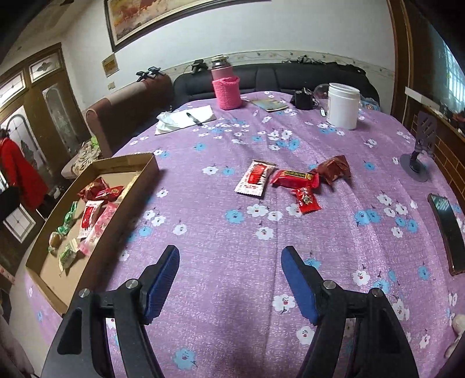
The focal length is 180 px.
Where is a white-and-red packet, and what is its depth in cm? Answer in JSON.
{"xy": [256, 177], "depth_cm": 24.9}
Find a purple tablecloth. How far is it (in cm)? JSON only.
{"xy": [232, 291], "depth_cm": 15.6}
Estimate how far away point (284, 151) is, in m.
0.30
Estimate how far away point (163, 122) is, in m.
0.52
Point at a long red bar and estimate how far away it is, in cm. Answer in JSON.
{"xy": [293, 177], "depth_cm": 22.9}
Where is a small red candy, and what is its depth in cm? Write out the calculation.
Pixel: (307, 199)
Edges: (303, 187), (311, 212)
Size in the image = √((311 - 303)² + (212 - 187)²) = 26 px
Actual size ≈ 3.2 cm
Depth = focal length · actual size / size in the image = 180 · 3.2 / 26 = 22.2 cm
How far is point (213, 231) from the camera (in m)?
0.21
